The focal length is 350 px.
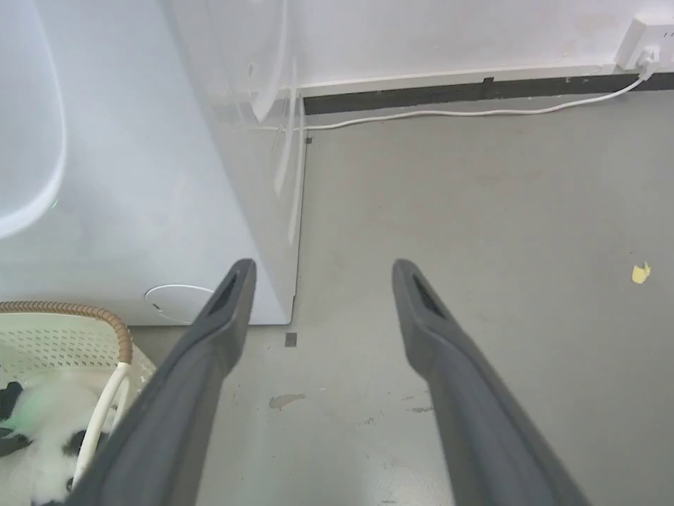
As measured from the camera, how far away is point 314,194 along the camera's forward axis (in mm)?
651

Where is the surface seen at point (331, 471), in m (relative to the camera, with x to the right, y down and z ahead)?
(-0.007, 0.250, 0.392)

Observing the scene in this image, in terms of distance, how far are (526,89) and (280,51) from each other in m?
0.538

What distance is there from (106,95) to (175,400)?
20.7cm

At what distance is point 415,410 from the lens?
428mm

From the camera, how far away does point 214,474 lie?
15.52 inches

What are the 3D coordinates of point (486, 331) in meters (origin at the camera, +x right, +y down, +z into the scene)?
(0.202, 0.106, 0.481)

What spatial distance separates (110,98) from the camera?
0.194 m

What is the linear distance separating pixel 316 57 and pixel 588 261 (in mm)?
610

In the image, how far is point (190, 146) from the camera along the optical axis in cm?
22.4

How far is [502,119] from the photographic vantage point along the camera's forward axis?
0.723 m

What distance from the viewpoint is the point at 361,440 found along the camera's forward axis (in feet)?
1.347

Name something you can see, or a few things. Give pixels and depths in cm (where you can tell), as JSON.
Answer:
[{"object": "washer", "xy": [147, 175], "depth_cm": 24.2}, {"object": "white cable", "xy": [463, 114]}, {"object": "yellow scrap", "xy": [639, 273], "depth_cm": 51.4}, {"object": "socket", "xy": [650, 31], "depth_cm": 64.0}]

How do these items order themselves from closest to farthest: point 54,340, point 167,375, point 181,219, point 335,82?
point 167,375 → point 181,219 → point 54,340 → point 335,82

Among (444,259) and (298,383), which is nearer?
(298,383)

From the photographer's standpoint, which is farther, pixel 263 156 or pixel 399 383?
pixel 399 383

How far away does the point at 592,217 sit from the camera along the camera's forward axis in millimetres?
575

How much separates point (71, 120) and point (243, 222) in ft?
0.447
